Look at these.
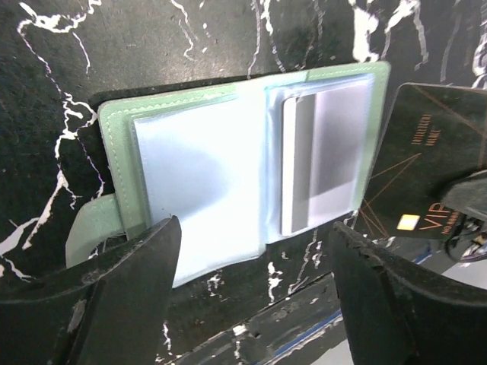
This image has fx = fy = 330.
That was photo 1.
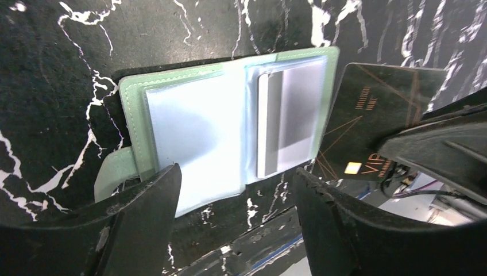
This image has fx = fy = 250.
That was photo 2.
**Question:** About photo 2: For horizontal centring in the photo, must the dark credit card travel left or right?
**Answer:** left

